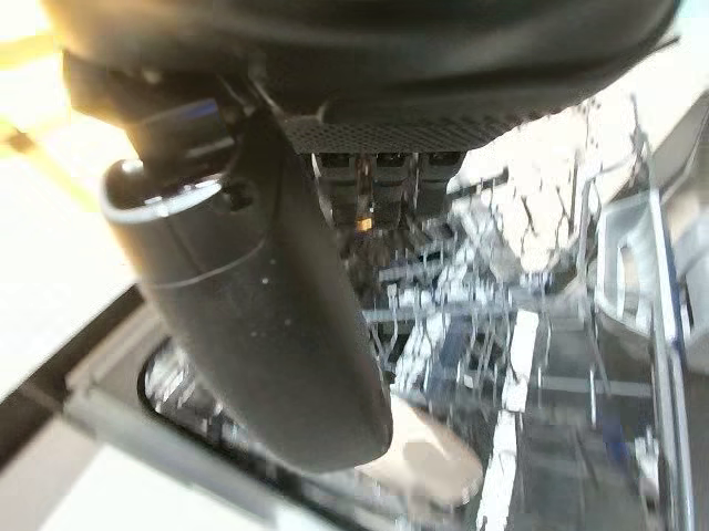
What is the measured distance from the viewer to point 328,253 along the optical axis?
63 millimetres

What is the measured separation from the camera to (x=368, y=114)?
0.204ft

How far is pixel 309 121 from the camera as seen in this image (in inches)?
2.62

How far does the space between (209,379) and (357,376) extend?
0.100 feet

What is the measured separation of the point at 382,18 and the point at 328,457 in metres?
0.09

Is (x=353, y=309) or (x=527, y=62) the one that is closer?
(x=527, y=62)

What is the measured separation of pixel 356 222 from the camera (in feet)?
0.57

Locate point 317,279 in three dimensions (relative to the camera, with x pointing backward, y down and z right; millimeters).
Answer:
(-61, 1, -6)

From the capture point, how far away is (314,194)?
6.3 cm

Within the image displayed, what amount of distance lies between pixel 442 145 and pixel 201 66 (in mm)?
57

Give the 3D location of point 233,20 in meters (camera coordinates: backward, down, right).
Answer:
(-0.040, -0.031, -0.014)

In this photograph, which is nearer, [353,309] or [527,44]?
[527,44]

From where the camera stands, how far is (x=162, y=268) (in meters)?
0.05

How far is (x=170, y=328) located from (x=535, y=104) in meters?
0.08

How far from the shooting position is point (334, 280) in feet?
0.21

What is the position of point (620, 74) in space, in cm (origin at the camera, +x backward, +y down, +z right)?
(-5.6, -3.4, 4.6)

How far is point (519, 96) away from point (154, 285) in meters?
0.07

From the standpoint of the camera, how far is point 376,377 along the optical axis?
8.4 cm

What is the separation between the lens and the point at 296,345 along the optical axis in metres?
0.06

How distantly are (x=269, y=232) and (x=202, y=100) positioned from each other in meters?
0.02

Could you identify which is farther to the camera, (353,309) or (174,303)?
(353,309)
